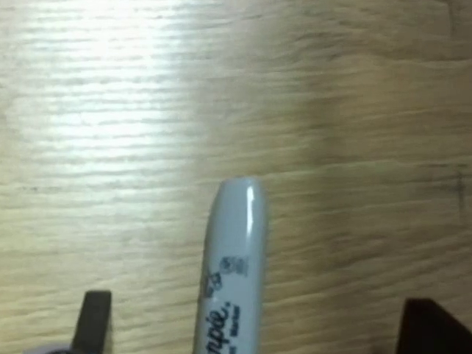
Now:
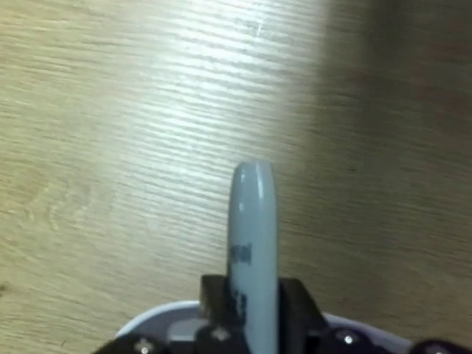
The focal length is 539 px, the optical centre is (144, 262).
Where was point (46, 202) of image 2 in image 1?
out of view
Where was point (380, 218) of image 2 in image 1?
out of view
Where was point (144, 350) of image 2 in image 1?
on the gripper
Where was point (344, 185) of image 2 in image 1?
out of view
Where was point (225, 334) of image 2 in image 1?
on the gripper
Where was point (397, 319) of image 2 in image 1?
out of view
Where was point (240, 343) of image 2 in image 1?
on the gripper
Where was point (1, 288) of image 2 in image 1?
out of view
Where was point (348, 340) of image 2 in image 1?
on the gripper
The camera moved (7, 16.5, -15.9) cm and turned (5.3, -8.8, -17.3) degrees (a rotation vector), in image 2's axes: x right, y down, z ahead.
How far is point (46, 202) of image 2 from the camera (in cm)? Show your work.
Match in image 1: out of view, so can't triangulate
Estimated depth ~ 31.7 cm
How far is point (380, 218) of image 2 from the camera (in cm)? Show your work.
Match in image 1: out of view, so can't triangulate
Estimated depth ~ 31.0 cm
